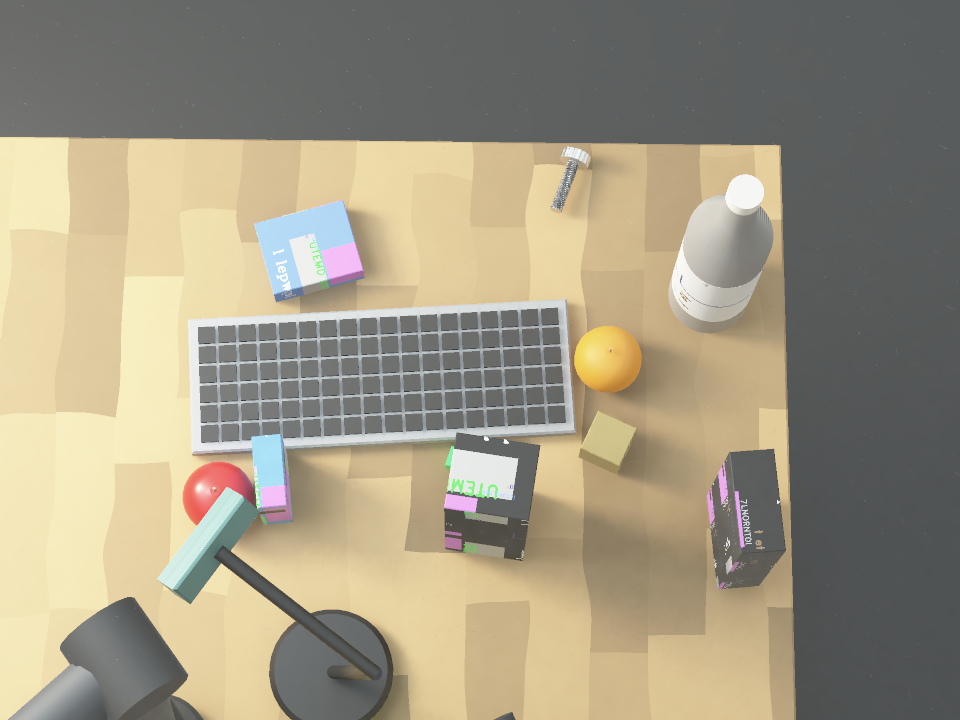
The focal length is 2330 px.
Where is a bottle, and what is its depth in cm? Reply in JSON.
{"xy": [721, 257], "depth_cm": 201.2}
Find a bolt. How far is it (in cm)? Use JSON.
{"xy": [573, 164], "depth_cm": 223.0}
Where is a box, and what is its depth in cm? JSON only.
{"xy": [309, 250], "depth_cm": 219.7}
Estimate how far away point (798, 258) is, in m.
2.983
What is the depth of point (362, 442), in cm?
216.4
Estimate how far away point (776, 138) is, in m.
3.025
